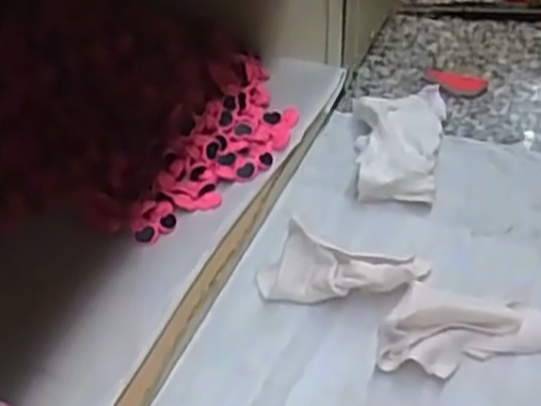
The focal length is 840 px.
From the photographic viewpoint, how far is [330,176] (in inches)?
18.30

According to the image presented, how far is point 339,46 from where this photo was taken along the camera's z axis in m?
0.503

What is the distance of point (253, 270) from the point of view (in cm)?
40.6

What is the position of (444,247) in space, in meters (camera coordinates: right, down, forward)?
(0.087, 0.022, 0.423)

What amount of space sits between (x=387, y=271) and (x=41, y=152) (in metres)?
0.192

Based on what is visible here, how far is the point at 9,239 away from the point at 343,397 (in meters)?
0.179

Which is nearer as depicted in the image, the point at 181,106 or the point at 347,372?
the point at 347,372

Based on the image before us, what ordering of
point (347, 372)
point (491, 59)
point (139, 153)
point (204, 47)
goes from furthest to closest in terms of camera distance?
point (491, 59), point (204, 47), point (139, 153), point (347, 372)

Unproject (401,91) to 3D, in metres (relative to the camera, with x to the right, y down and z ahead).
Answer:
(0.083, -0.070, 0.533)

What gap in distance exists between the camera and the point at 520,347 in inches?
14.58

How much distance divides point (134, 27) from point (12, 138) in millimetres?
96

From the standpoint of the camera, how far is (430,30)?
0.594 meters

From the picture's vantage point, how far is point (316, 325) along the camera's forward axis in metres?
0.384

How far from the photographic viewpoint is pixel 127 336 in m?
0.360

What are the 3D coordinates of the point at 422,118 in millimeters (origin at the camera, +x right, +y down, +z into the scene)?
(85, -48, 475)

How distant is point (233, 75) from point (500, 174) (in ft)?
0.527

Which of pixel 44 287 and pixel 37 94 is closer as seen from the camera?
pixel 44 287

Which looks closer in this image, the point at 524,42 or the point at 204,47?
the point at 204,47

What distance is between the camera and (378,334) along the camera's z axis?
1.219 ft

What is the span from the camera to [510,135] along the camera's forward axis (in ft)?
1.636

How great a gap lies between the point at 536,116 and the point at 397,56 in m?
0.102

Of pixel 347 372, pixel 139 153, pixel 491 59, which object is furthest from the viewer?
pixel 491 59

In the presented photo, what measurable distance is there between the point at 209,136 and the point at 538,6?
0.307 metres
